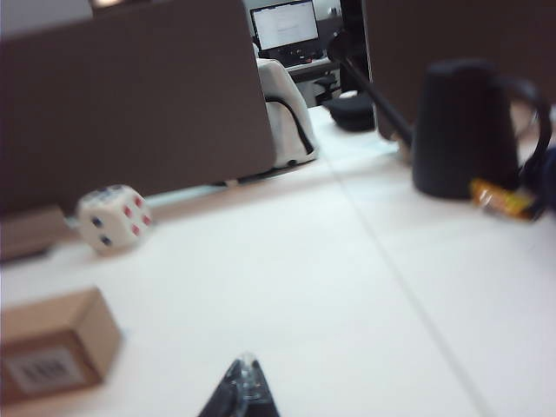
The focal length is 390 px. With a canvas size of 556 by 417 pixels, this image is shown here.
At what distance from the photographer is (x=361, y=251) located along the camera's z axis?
467 mm

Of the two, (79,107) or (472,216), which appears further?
(79,107)

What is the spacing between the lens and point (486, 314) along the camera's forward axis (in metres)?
0.33

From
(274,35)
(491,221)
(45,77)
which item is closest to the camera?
(491,221)

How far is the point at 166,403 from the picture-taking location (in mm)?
326

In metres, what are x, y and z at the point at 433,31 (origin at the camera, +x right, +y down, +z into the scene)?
(0.249, -0.292, 0.660)

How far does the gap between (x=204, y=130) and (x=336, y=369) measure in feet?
1.73

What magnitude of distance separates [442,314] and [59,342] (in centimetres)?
33.3

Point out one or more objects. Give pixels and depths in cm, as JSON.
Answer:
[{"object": "orange wrapper", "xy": [499, 197], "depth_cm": 47.8}, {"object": "dark jug", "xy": [466, 131], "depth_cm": 49.8}]

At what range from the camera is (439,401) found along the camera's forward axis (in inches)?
10.50

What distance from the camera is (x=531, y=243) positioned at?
408 millimetres

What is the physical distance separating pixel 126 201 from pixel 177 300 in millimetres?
230

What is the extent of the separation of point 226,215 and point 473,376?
460mm

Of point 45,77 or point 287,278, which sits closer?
point 287,278

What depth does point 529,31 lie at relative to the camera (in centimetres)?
66.6

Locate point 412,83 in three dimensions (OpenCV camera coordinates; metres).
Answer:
(0.225, -0.215, 0.691)

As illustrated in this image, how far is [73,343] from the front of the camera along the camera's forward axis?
0.34m

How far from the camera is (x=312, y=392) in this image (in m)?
0.30
